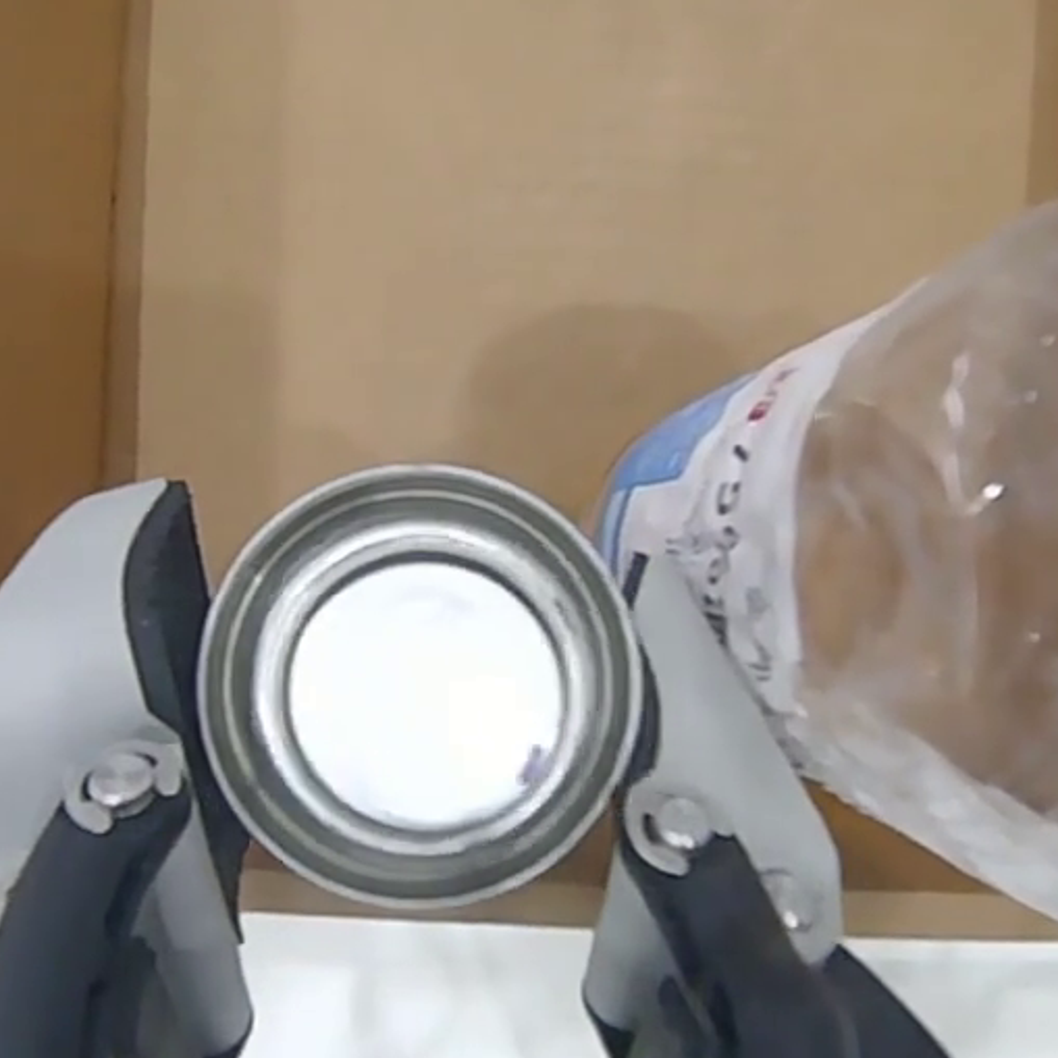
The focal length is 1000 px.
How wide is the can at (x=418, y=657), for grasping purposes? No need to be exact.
46 millimetres

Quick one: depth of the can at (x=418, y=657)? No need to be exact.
103 millimetres

